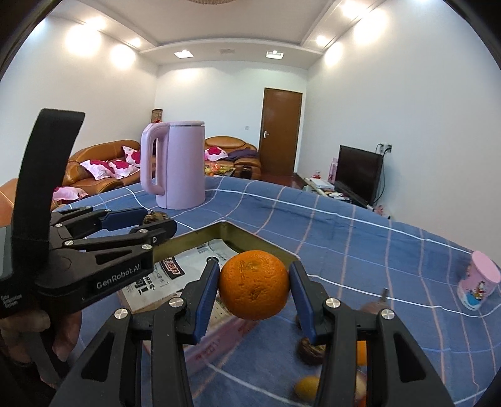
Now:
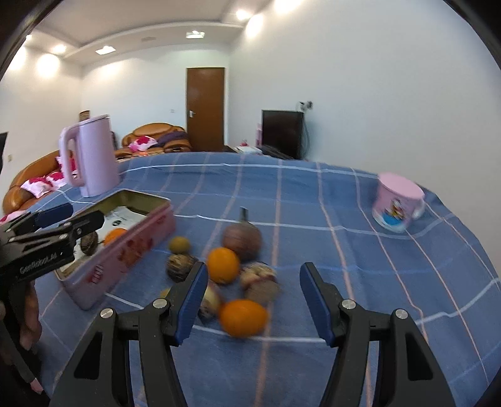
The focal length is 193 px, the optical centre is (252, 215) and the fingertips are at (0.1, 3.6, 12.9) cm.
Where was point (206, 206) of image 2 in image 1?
[320, 263]
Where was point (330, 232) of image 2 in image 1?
[431, 311]
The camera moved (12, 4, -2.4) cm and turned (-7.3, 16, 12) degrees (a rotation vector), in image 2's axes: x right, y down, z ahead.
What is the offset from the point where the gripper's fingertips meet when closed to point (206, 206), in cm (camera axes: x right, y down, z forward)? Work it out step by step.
Match in image 1: (320, 263)
Lens distortion: too large to triangulate
Estimated depth ≈ 34.6 cm
Right of the camera ≈ -8.5 cm
Down from the camera ≈ -1.6 cm
From the fingertips = (right, down, depth) − fingertips = (-8.5, -1.6, 34.6) − (0.1, 3.6, 12.9) = (-8.6, -5.2, 21.7) cm
Is that point where the fingertips would close? no
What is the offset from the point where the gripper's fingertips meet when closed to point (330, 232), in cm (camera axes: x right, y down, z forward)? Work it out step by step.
Match in image 1: (431, 311)
Lens distortion: too large to triangulate
Estimated depth ≈ 28.3 cm
Right of the camera ≈ 12.1 cm
Down from the camera ≈ 2.6 cm
From the fingertips = (right, down, depth) − fingertips = (12.1, 2.6, 28.3) − (0.1, 3.6, 12.9) = (12.0, -1.0, 15.4) cm
Is that point where the fingertips would close? no
